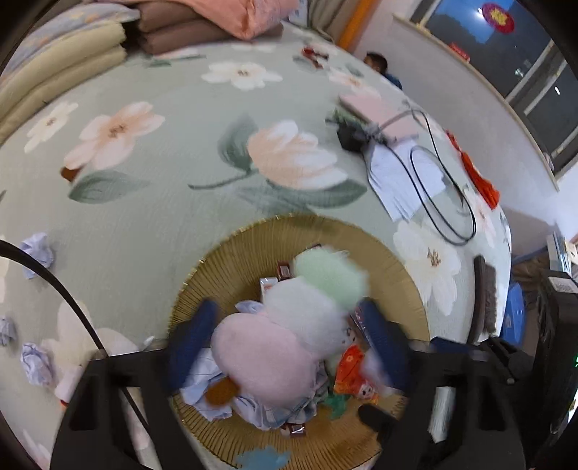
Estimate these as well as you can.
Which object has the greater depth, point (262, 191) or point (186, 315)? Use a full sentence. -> From the camera's viewpoint, the farther of point (262, 191) and point (186, 315) is point (262, 191).
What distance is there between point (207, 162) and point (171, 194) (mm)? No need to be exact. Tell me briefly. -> The Euclidean distance from point (207, 162) to point (171, 194) measures 75 millimeters.
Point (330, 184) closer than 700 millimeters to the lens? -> yes
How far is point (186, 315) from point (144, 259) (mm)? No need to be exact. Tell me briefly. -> Point (186, 315) and point (144, 259) are 116 millimeters apart.
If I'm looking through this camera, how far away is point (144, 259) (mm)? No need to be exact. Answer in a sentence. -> The distance between the camera and point (144, 259) comes out to 225 millimeters.
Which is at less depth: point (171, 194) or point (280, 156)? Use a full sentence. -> In this photo, of point (171, 194) and point (280, 156), the one closer to the camera is point (171, 194).
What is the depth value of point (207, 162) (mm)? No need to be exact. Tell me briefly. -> The distance from the camera to point (207, 162) is 304 millimeters.
